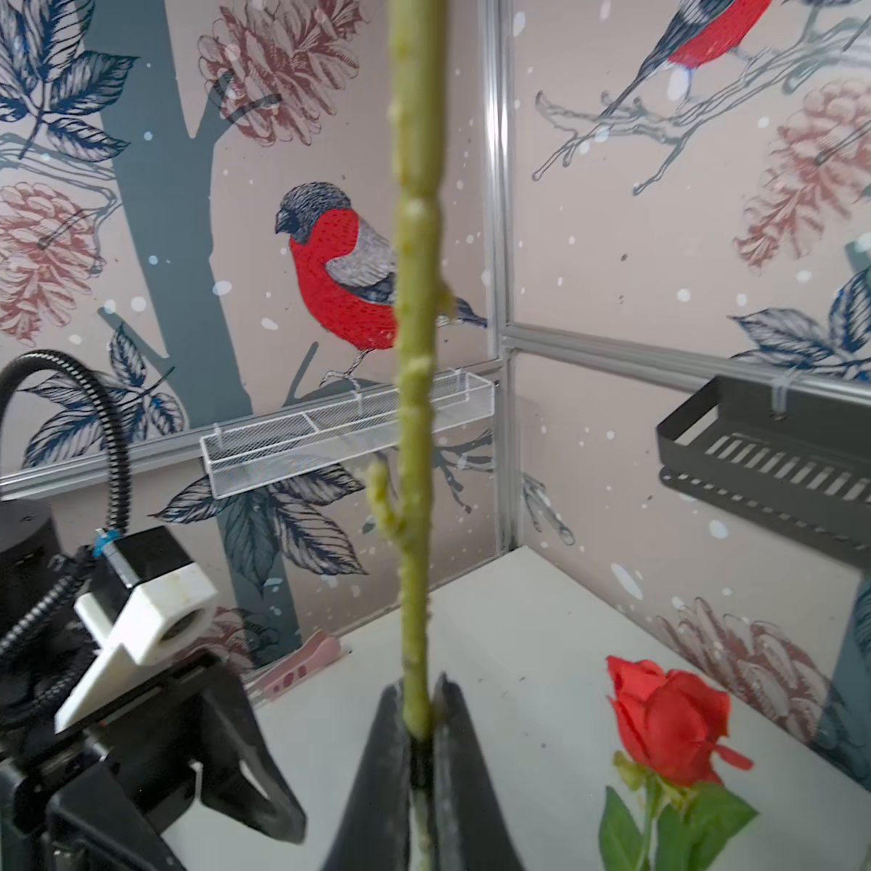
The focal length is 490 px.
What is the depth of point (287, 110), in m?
0.653
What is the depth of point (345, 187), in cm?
71.5
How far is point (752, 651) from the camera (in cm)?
65.3
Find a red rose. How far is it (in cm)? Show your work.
Position in the image: (673, 712)
Endpoints: (619, 735), (730, 697)
Apparent size = sqrt((730 - 619)^2 + (735 - 697)^2) = 117 px
Physical size ≈ 6.2 cm
Distance = focal length * physical size / apparent size = 490 * 6.2 / 117 = 26.0 cm
